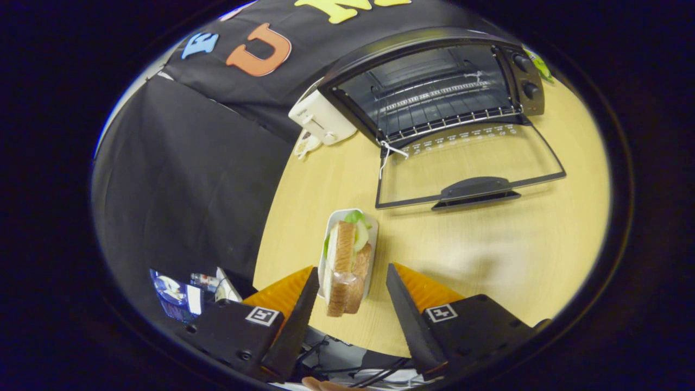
Q1. How far is point column 274, row 118 from where the picture was taken? Report lengths in centimetres.
A1. Relative to the camera, point column 274, row 118 sits at a depth of 73.8 centimetres.

Q2. Can you see the white toaster? Write 1 for yes and 0 for no.
A2. 1

Q3. Does the photo show a dark handle? Write 1 for yes and 0 for no.
A3. 1

Q4. How far from the camera would you say the small white tray is? Report lengths in centimetres.
A4. The small white tray is at a depth of 24.6 centimetres.

Q5. Along the viewing direction, how far away is the pale wooden counter near column 488, row 255? Report lengths in centimetres.
A5. Measured from the camera, the pale wooden counter near column 488, row 255 is 14.5 centimetres away.

Q6. Where along the depth axis is point column 214, row 259, counting from the camera? Report lengths in centimetres.
A6. The distance from the camera to point column 214, row 259 is 84.9 centimetres.

